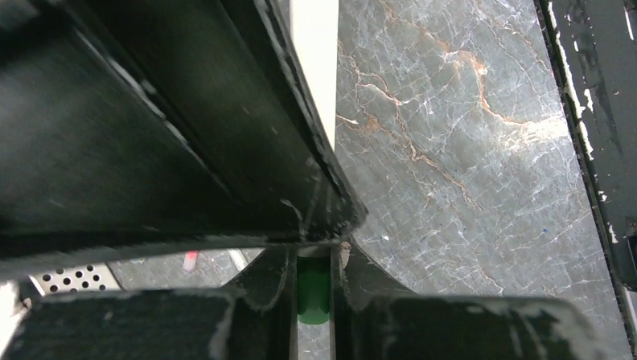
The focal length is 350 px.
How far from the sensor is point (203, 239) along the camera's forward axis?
0.252 feet

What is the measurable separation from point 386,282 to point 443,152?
0.744ft

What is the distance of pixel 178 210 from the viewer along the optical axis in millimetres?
72

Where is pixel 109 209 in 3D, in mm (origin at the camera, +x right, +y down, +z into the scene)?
(-40, 6, 66)

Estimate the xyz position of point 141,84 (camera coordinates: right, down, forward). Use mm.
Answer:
(-31, -17, 61)

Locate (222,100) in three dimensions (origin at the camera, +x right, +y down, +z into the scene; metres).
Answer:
(-0.019, -0.016, 0.069)

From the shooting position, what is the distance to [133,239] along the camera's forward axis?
0.220 feet

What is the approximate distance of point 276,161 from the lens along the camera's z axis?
0.08m

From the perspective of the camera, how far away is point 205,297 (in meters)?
0.04

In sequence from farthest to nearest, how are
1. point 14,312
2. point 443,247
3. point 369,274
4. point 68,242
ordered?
1. point 14,312
2. point 443,247
3. point 369,274
4. point 68,242

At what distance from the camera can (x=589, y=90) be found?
9.47 inches

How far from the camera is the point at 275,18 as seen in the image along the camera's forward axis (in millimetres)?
60

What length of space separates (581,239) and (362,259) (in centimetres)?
26.3

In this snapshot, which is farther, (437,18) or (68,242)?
(437,18)

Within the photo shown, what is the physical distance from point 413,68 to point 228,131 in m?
0.23

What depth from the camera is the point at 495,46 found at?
0.25 m

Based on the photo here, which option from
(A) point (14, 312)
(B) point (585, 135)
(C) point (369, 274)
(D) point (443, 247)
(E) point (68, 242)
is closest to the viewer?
(E) point (68, 242)

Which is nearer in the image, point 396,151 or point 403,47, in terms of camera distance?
point 403,47

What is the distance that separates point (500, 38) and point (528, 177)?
0.356 feet

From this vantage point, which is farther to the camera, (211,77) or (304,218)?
(304,218)

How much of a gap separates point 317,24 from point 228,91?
3.8 centimetres

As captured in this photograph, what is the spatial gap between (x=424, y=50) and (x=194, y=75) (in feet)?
0.79

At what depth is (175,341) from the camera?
32mm
